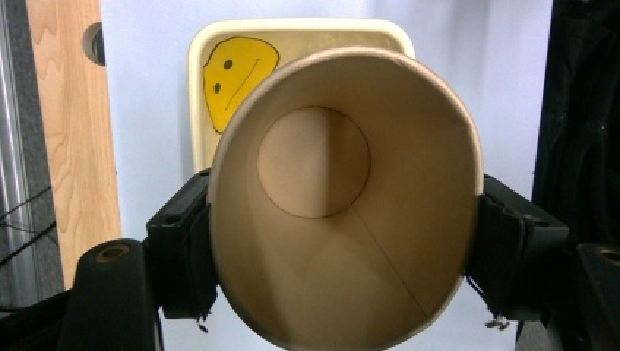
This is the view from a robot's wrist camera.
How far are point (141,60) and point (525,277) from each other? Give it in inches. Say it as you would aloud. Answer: Sixteen inches
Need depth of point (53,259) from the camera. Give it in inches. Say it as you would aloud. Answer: Forty-four inches
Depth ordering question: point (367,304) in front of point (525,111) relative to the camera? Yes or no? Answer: Yes
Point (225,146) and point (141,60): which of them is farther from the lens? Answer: Point (141,60)
